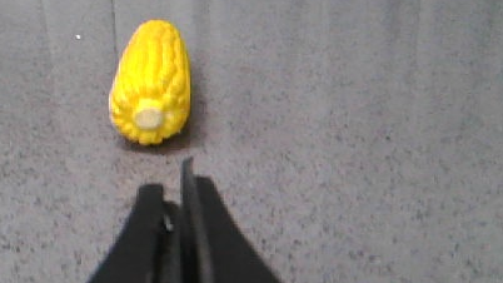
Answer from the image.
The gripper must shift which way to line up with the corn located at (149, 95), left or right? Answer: Left, no doubt.
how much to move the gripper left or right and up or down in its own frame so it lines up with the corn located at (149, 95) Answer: Shift 15 mm left and 76 mm down.
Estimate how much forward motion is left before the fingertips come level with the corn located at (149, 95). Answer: About 234 mm.
